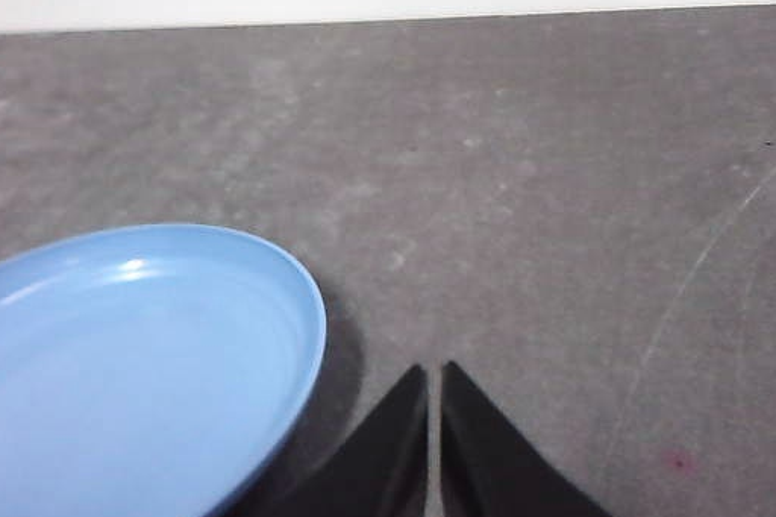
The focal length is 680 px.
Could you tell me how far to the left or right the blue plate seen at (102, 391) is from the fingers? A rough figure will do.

Left by 0.14 m

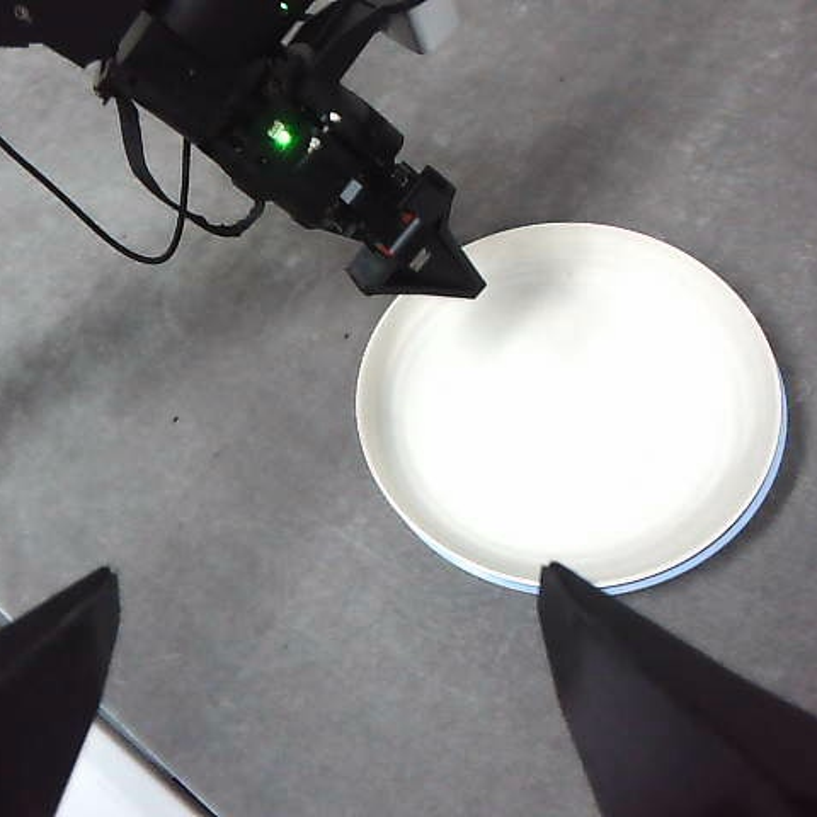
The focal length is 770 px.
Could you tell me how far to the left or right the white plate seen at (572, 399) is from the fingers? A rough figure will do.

Right by 0.13 m

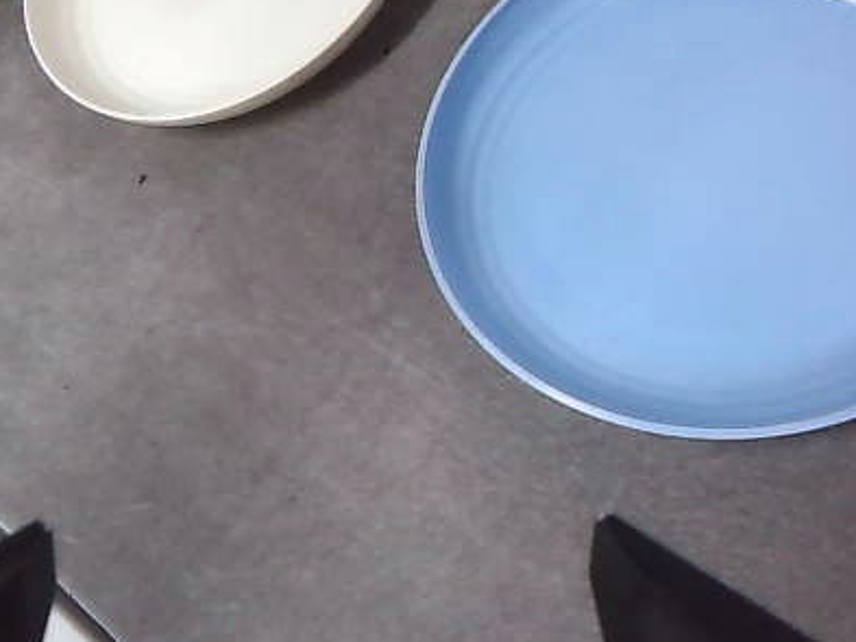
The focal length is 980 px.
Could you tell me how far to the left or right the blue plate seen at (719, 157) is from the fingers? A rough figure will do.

Right by 0.14 m

